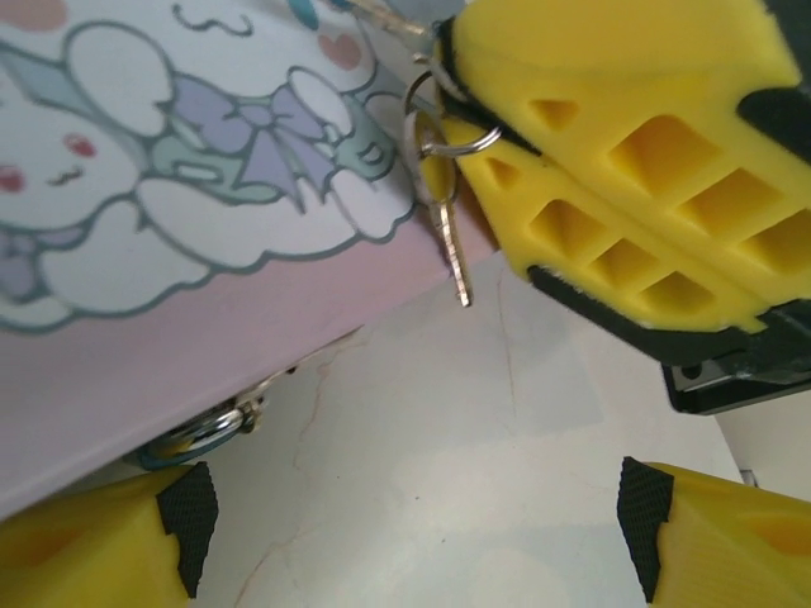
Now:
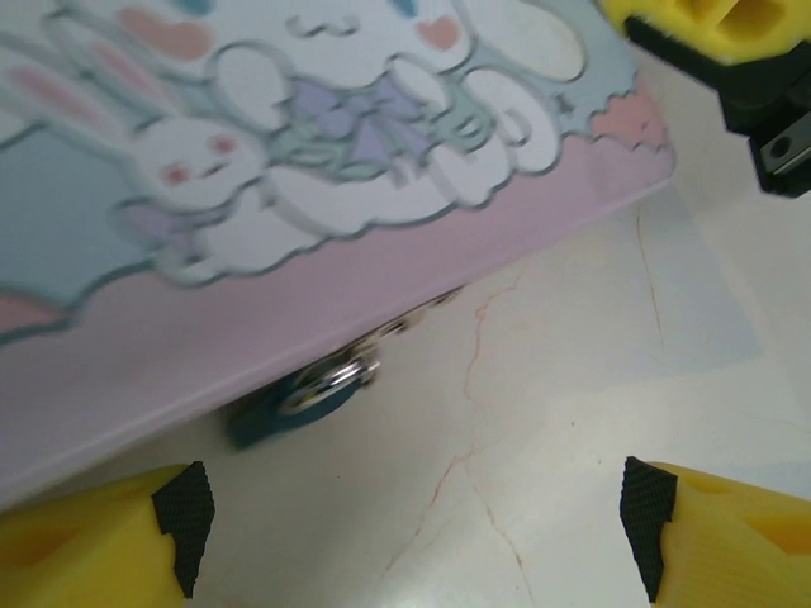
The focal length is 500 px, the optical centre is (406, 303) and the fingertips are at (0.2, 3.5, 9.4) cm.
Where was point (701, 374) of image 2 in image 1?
[548, 441]
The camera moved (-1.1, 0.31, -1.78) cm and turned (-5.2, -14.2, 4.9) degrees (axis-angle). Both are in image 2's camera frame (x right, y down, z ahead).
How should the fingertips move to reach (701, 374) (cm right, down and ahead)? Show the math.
In image 1: (548, 441)
Lens distortion: small, but there's too little parallax to triangulate reliably
Depth: about 22.9 cm
Right of the camera: about 13.7 cm
Down from the camera: about 3.3 cm
Offset = (right, down, depth) - fingertips = (13.7, 3.3, 22.9) - (0.2, 3.5, 9.4) = (13.5, -0.2, 13.5) cm
Is that point where the fingertips would close? no
